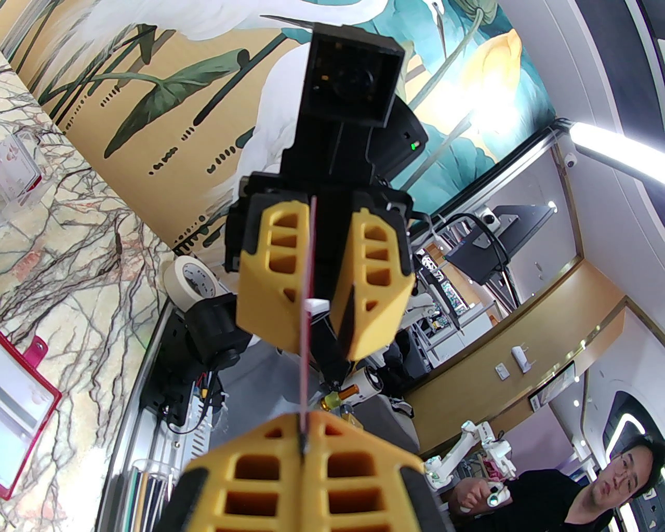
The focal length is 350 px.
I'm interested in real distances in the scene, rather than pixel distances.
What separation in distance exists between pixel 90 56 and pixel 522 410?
3.295 metres

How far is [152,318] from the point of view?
50.4cm

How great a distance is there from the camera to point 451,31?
0.565m

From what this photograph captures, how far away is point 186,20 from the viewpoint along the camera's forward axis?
52.4 cm

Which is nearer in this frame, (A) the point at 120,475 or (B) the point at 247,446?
(B) the point at 247,446

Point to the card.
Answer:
(304, 353)

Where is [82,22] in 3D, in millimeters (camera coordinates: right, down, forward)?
(-467, -497, 482)

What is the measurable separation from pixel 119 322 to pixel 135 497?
25.6 cm

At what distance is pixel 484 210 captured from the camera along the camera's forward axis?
71.3 centimetres

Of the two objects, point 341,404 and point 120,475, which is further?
point 341,404

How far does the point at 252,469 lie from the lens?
0.070 meters

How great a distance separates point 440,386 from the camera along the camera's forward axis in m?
2.954

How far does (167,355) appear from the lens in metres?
0.457

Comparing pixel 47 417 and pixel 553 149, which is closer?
pixel 47 417

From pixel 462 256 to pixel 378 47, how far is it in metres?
0.758

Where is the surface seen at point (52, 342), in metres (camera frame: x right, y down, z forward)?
(-0.292, 0.102, 0.315)

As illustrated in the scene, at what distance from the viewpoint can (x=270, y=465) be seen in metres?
0.067

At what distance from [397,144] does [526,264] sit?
4.868 m
